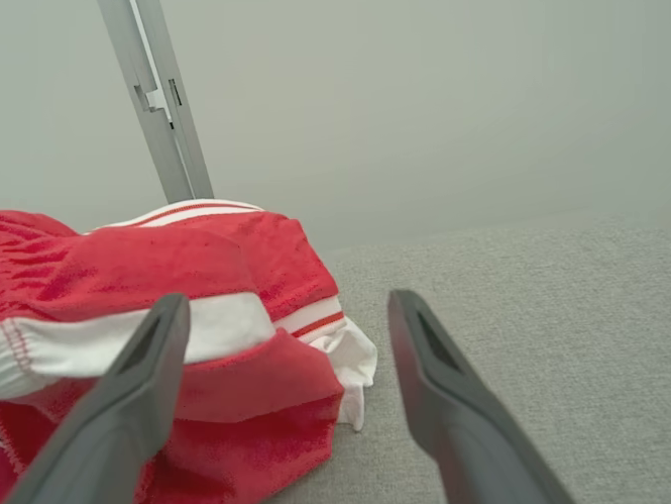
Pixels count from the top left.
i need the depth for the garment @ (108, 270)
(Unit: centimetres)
15.0 centimetres.
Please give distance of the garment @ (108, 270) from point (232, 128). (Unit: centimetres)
57.2 centimetres.
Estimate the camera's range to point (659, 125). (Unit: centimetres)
70.2 centimetres.
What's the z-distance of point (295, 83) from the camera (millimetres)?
663 millimetres.
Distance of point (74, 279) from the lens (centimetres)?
14.4 centimetres.
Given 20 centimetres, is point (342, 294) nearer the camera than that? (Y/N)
N.
